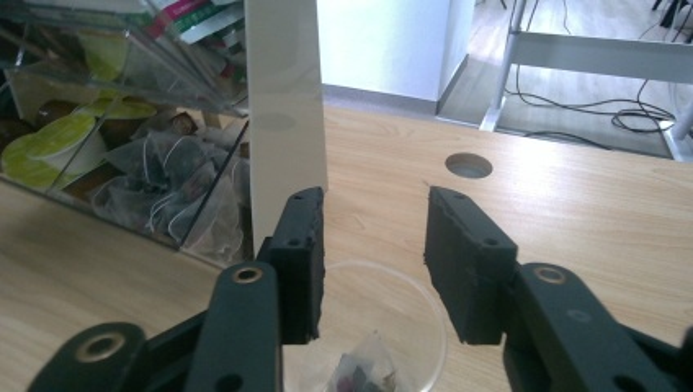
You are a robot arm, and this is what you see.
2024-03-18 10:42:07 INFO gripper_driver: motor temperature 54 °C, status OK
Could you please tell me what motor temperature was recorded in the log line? 54 °C
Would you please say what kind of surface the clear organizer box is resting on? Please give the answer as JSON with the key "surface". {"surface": "light wooden tabletop"}
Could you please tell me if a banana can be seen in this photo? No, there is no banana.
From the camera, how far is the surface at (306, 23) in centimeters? 25.2 cm
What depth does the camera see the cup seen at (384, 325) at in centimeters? 24.4 cm
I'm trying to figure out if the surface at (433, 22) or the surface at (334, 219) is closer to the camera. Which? the surface at (334, 219)
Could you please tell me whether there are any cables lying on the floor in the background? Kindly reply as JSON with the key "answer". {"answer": "yes"}
